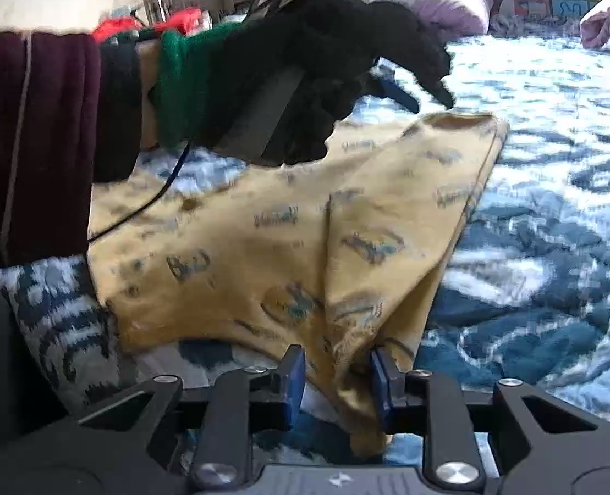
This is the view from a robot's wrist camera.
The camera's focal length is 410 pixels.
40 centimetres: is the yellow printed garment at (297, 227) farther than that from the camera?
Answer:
no
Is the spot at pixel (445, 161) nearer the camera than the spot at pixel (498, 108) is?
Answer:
yes
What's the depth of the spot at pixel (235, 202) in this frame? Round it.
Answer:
32 centimetres
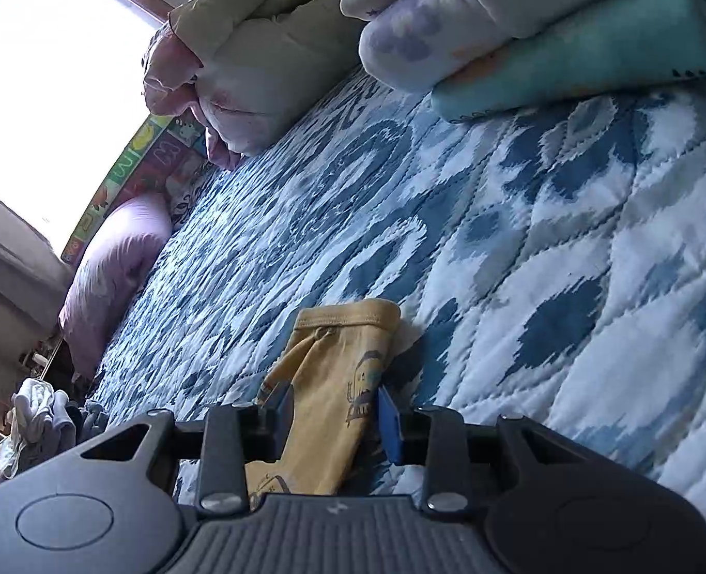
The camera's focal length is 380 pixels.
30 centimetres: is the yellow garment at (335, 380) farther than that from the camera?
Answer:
no
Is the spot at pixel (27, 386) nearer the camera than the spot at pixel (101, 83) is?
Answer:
yes
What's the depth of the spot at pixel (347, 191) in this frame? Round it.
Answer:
30 centimetres
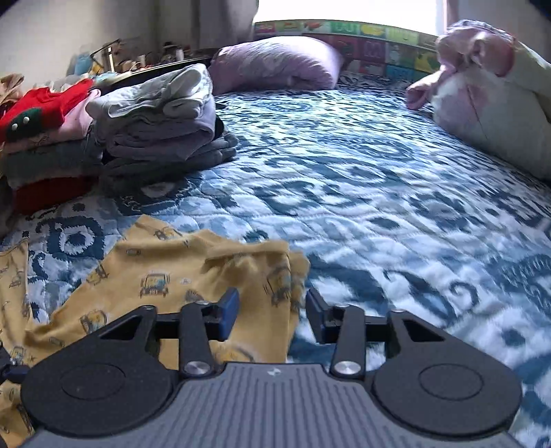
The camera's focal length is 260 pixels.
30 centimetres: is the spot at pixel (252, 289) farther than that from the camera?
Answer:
no
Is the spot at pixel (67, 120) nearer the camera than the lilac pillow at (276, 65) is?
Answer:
yes
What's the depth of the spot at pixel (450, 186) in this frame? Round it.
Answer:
35 centimetres
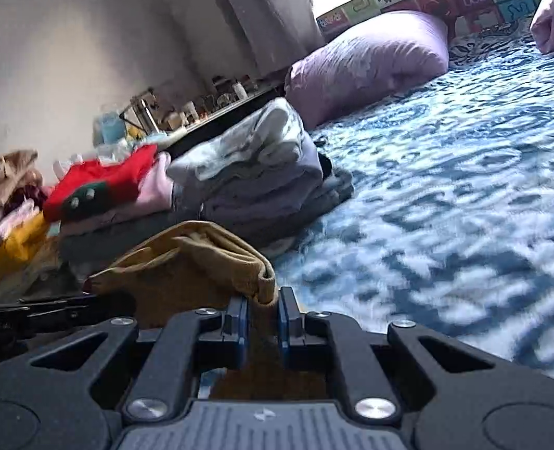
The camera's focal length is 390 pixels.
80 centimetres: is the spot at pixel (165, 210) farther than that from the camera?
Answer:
no
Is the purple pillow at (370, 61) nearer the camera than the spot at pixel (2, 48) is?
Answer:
yes
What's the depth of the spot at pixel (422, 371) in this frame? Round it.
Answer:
7 centimetres
